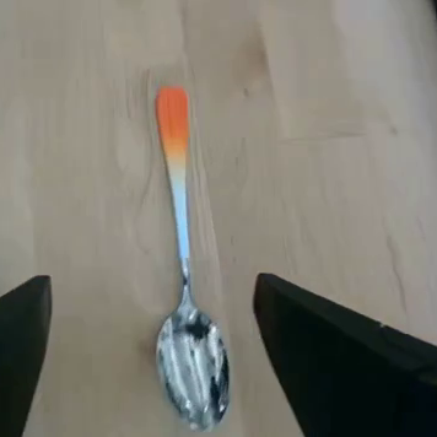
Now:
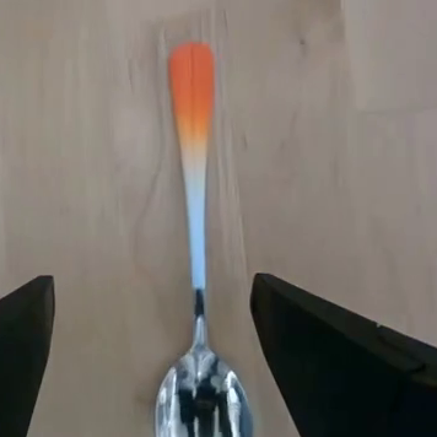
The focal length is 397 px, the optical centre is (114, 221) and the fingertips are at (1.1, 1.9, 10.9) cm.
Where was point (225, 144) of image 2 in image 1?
[197, 160]
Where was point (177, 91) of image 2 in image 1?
[163, 121]
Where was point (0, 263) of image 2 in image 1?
[26, 243]
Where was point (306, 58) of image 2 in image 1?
[248, 103]
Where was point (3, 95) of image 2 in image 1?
[30, 117]
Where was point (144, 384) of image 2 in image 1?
[144, 334]
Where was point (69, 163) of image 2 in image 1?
[82, 169]
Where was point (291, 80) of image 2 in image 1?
[240, 117]
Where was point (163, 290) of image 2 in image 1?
[157, 262]
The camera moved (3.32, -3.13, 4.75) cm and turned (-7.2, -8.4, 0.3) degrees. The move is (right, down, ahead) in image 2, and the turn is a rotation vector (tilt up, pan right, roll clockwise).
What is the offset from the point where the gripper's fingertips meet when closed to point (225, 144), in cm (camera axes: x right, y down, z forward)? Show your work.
In image 1: (197, 160)
Lens distortion: small
Without the rotation = (197, 160) rotated by (7.2, 8.4, -0.3) degrees = (263, 103)
Disparity in y = 103 - 144 = -41 px
Pixels from centre = 103 - 221 = -118 px
Depth = (focal length * move down - pixels from centre * move ahead) / disparity = (397 * (-3.13) - (-118) * 4.75) / (-41) = (-1242.61 - (-560.5)) / (-41) = -682.11 / (-41) = 16.6 cm
Right of the camera = (x - centre x) * depth / focal length = (225 - 114) * 16.6 / 397 = 4.6 cm
Down from the camera = (y - centre y) * depth / focal length = (144 - 221) * 16.6 / 397 = -3.2 cm
From the fingertips = (right, down, depth) - fingertips = (4.6, -3.2, 16.6) - (1.1, 1.9, 10.9) = (3.5, -5.1, 5.7) cm
Is that point where the fingertips would close? no
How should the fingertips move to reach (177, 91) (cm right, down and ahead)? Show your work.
In image 1: (163, 121)
Lens distortion: small
Without the rotation = (163, 121) rotated by (7.2, 8.4, -0.3) degrees = (226, 61)
Disparity in x = 226 - 177 = 49 px
Pixels from centre = 226 - 114 = 112 px
Depth = (focal length * move right - pixels from centre * move ahead) / disparity = (397 * 3.32 - 112 * 4.75) / 49 = (1318.04 - 532) / 49 = 786.04 / 49 = 16.0 cm
Right of the camera = (x - centre x) * depth / focal length = (177 - 114) * 16.0 / 397 = 2.5 cm
Down from the camera = (y - centre y) * depth / focal length = (91 - 221) * 16.0 / 397 = -5.2 cm
From the fingertips = (right, down, depth) - fingertips = (2.5, -5.2, 16.0) - (1.1, 1.9, 10.9) = (1.4, -7.1, 5.1) cm
Is that point where the fingertips would close? no
